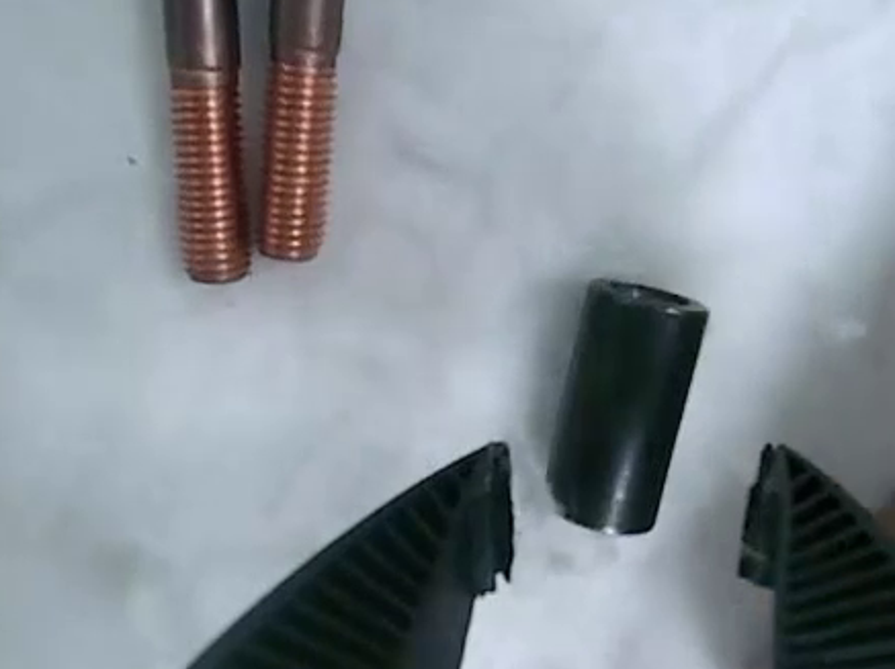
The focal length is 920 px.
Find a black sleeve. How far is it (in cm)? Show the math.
Pixel: (627, 404)
Opposite edges: (564, 394), (679, 423)
Span in the image = √((679 - 564)² + (423 - 394)²) = 119 px
Real span ≈ 1.8 cm
Depth = focal length × real span / span in the image = 920 × 1.8 / 119 = 13.9 cm
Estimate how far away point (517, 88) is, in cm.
14.1
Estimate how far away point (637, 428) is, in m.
0.14
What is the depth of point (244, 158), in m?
0.14
